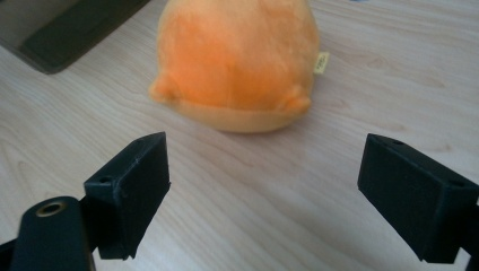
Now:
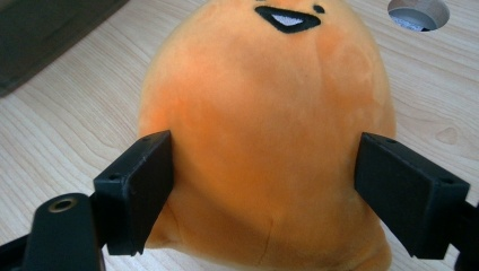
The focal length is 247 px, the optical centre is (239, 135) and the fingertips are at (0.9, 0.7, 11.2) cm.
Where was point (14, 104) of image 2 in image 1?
[67, 75]
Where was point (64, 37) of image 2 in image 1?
[101, 30]
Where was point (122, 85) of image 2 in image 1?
[144, 55]
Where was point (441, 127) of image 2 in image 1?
[371, 58]
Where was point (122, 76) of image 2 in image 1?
[144, 50]
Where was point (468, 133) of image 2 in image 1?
[390, 60]
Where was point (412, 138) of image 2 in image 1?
[351, 67]
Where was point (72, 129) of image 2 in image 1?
[109, 86]
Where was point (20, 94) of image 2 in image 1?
[72, 68]
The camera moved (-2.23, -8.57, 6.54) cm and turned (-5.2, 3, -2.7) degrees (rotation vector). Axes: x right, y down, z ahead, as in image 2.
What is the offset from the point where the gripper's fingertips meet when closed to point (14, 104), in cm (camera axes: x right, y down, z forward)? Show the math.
Match in image 1: (67, 75)
Lens distortion: small
Without the rotation = (67, 75) rotated by (5.2, -3, 2.7) degrees = (45, 39)
Parallax in y = 39 - 104 = -65 px
Pixels from centre = 39 - 135 = -96 px
Depth = (focal length · move down - pixels from centre · move ahead) / parallax = (247 · (-8.57) - (-96) · 6.54) / (-65) = (-2116.79 - (-627.84)) / (-65) = -1488.95 / (-65) = 22.9 cm
Right of the camera ≈ -21.1 cm
Down from the camera ≈ -2.9 cm
From the fingertips = (right, down, depth) - fingertips = (-21.1, -2.9, 22.9) - (0.9, 0.7, 11.2) = (-22.0, -3.6, 11.7) cm
Between the fingers? no
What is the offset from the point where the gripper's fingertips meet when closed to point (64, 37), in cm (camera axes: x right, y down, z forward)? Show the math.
Match in image 1: (101, 30)
Lens distortion: small
Without the rotation = (101, 30) rotated by (5.2, -3, 2.7) degrees = (83, -9)
Parallax in y = -9 - 37 = -46 px
Pixels from centre = -9 - 135 = -144 px
Depth = (focal length · move down - pixels from centre · move ahead) / parallax = (247 · (-8.57) - (-144) · 6.54) / (-46) = (-2116.79 - (-941.76)) / (-46) = -1175.03 / (-46) = 25.5 cm
Right of the camera ≈ -18.3 cm
Down from the camera ≈ -10.2 cm
From the fingertips = (right, down, depth) - fingertips = (-18.3, -10.2, 25.5) - (0.9, 0.7, 11.2) = (-19.2, -10.9, 14.3) cm
Between the fingers? no
